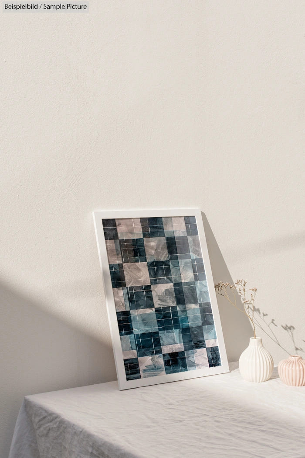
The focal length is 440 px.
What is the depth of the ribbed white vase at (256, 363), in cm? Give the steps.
Edges: (256, 337), (256, 382)
Physical size ≈ 16.1 cm
Size in pixels = 382 − 337 = 45 px
Depth = focal length × physical size / size in pixels = 440 × 16.1 / 45 = 157.4 cm
